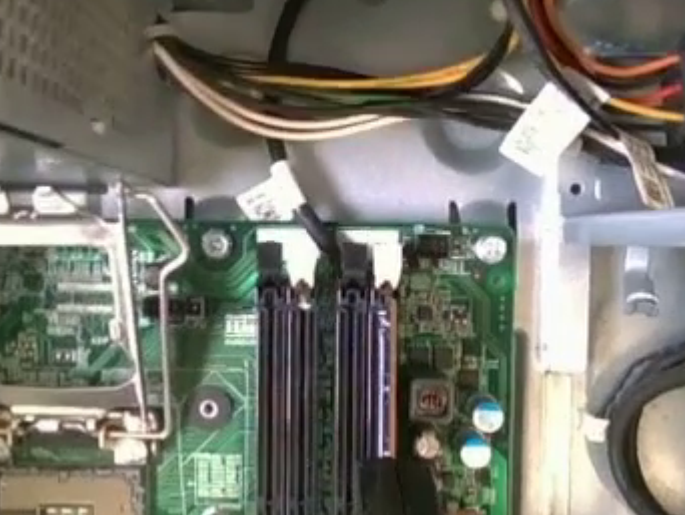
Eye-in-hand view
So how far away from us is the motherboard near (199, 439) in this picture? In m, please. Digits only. 0.208
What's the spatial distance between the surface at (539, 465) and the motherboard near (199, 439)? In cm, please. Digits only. 9.5
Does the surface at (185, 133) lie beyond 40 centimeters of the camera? nope
